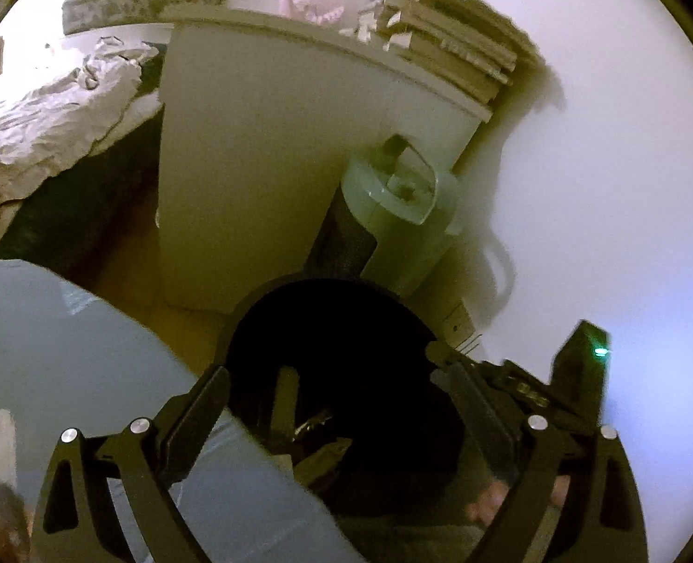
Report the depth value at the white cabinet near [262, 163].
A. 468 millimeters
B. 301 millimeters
A.
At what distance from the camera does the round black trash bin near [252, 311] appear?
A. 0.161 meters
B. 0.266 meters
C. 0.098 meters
B.
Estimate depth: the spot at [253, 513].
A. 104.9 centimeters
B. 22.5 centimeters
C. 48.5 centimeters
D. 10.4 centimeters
D.
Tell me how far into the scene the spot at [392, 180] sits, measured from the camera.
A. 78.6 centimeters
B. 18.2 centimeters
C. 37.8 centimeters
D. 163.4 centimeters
C.
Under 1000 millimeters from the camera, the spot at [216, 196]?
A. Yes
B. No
A.
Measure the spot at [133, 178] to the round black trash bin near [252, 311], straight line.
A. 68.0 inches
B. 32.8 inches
B.
